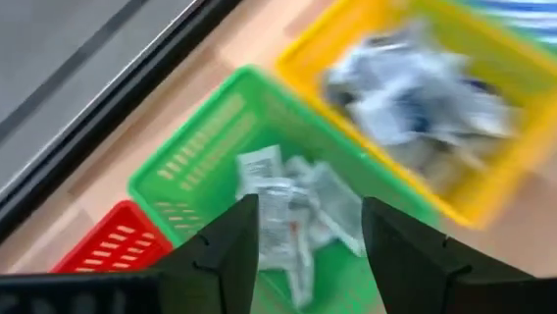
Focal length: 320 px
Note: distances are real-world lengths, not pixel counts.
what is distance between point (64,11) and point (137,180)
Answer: 1.453 metres
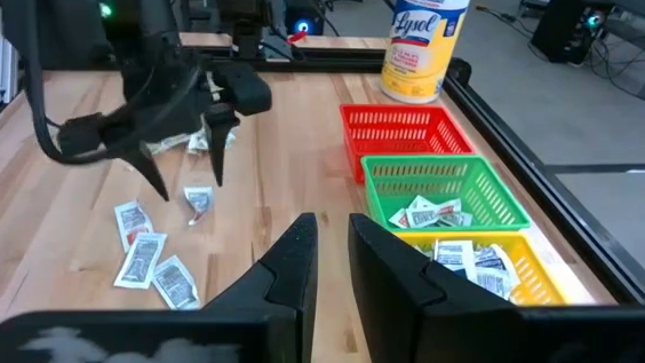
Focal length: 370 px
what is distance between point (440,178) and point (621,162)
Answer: 2.297 metres
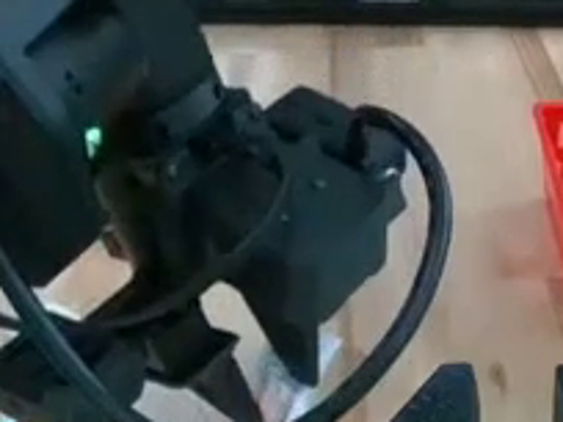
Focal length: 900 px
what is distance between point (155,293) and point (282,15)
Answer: 0.426 metres
